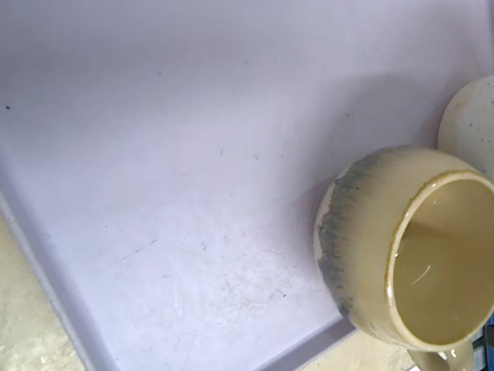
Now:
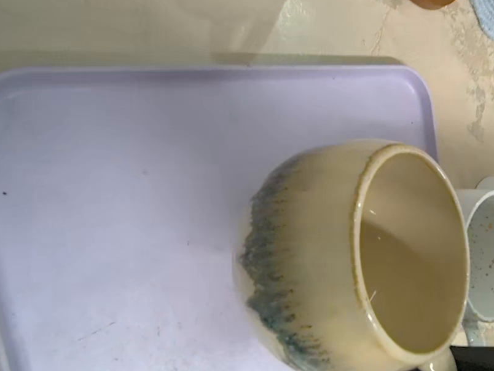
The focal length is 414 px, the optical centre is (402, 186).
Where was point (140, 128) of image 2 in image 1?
[144, 19]
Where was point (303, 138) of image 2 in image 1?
[340, 19]
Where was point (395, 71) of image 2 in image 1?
out of view
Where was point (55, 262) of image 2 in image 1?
[80, 180]
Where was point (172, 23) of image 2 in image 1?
out of view
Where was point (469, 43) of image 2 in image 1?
out of view
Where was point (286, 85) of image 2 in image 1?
out of view
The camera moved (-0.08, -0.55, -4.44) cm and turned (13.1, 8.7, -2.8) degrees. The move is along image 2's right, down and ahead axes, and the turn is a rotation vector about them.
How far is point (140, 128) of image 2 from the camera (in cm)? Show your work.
Same point in image 1: (144, 19)
Lens distortion: small, but non-square pixels can throw off triangulation
Depth ≈ 22.7 cm
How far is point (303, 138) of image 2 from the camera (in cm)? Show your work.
Same point in image 1: (340, 19)
Lens distortion: small, but non-square pixels can throw off triangulation
Depth ≈ 29.8 cm
